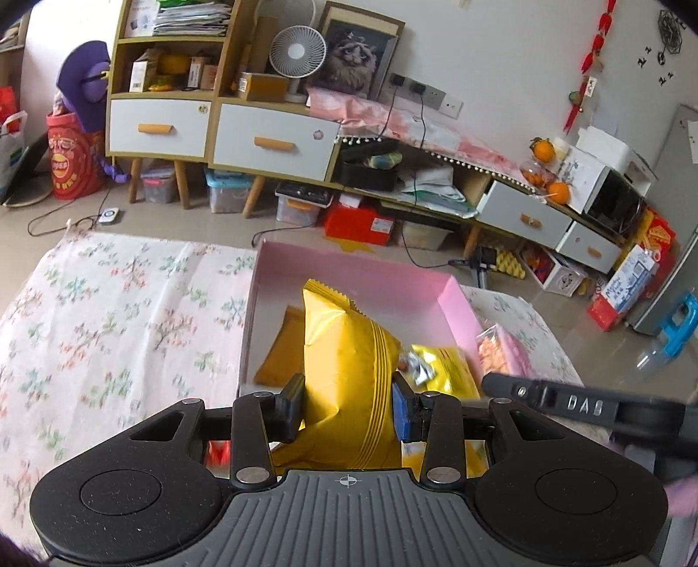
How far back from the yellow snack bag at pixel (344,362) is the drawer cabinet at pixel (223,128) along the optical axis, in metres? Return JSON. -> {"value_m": 0.700}
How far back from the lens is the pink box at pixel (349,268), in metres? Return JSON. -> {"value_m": 0.397}
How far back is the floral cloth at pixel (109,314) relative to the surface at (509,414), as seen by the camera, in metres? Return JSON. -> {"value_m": 0.187}
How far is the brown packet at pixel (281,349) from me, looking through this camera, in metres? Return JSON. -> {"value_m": 0.295}
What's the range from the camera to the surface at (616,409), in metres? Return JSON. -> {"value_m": 0.106}
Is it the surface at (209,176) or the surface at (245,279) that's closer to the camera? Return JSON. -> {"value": "surface at (245,279)"}
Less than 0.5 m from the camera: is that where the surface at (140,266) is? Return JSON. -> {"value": true}
